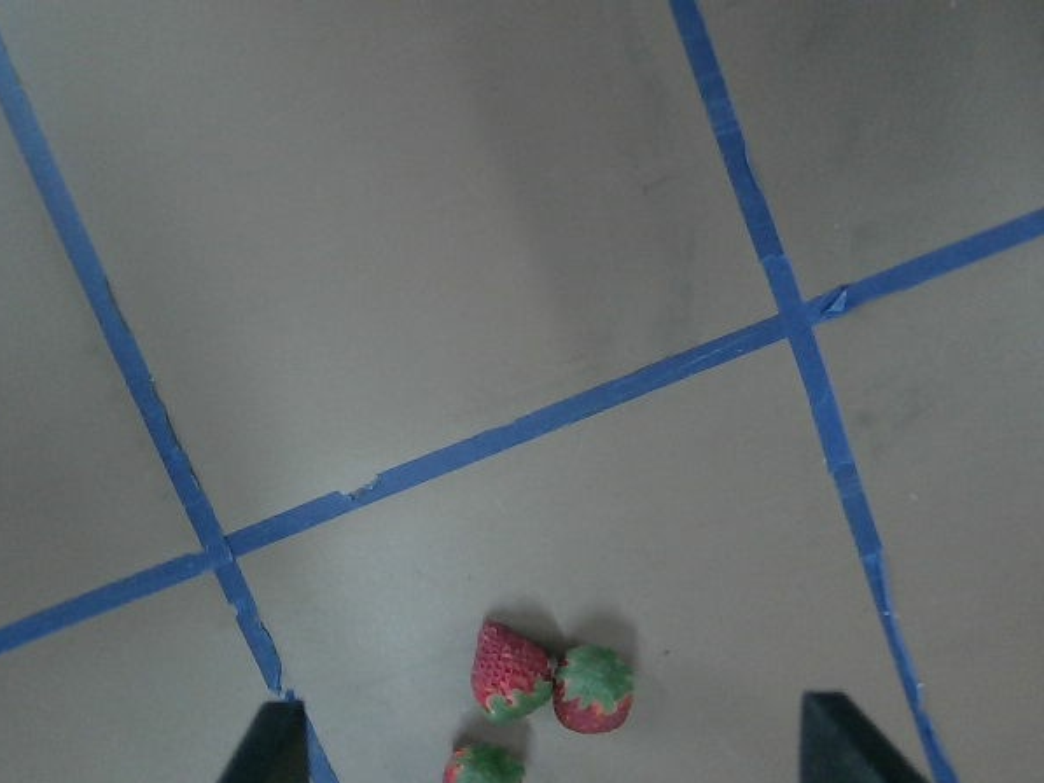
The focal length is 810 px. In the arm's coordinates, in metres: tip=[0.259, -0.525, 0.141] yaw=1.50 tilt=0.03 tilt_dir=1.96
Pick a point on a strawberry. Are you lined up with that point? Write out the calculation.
Strawberry: at (513, 682)
Spot straight below the gripper: (512, 529)
Error right in the image: about -0.002 m
Error up in the image: about -0.052 m
Image right, in the arm's axes = (cos(yaw), sin(yaw)) = (cos(1.50), sin(1.50)) = (0.071, 0.997)
Image up, in the arm's axes = (-sin(yaw), cos(yaw)) = (-0.997, 0.071)
Move = error right * image right + error up * image up = -0.002 * (0.071, 0.997) + (-0.052) * (-0.997, 0.071) = (0.052, -0.006) m
New position = tip + move = (0.259, -0.525) + (0.052, -0.006) = (0.311, -0.531) m
Distance to move = sqrt(0.052^2 + (-0.006)^2) = 0.052 m
Lined up (within 0.02 m)? 0.052 >= 0.02, so no
